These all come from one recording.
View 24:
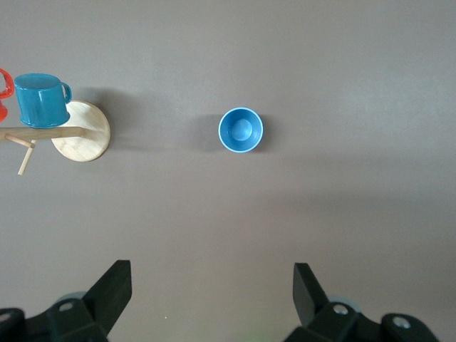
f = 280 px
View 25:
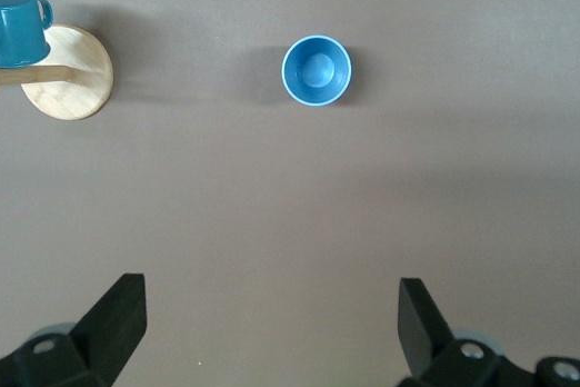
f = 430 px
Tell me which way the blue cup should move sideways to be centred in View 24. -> right
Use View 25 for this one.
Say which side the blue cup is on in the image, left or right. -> left
